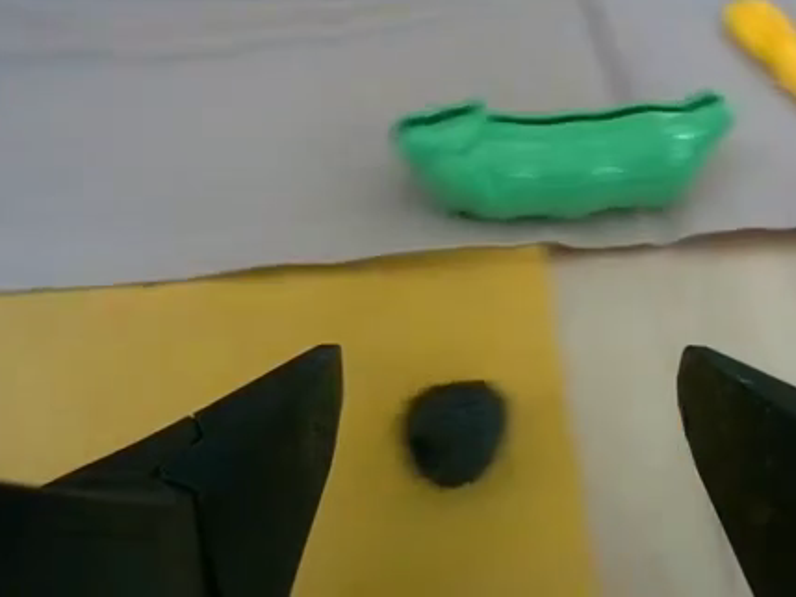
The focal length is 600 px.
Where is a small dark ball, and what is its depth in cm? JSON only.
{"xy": [455, 431], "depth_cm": 13.2}
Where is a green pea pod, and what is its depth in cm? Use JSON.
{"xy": [561, 156], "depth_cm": 16.1}
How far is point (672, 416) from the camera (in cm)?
15.3
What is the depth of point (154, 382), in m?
0.148
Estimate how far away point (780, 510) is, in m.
0.076
